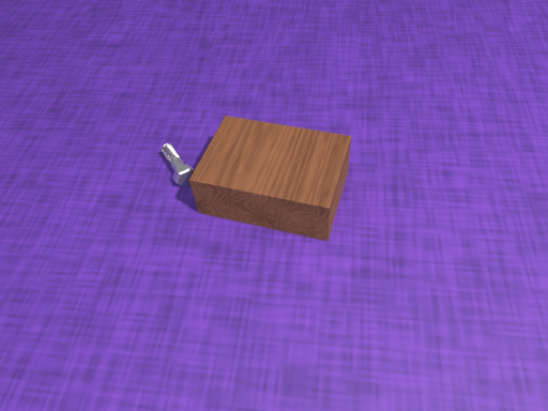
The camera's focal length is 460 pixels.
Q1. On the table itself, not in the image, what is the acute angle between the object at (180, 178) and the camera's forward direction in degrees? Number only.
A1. 26

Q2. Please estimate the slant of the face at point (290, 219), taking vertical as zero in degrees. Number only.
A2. 0

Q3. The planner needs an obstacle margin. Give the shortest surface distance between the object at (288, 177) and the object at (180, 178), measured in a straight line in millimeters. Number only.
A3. 17

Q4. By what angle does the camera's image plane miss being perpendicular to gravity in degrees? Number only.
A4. 39

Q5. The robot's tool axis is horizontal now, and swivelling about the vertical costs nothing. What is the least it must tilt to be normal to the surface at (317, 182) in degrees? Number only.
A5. 90

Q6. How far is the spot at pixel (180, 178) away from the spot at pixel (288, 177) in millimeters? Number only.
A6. 110

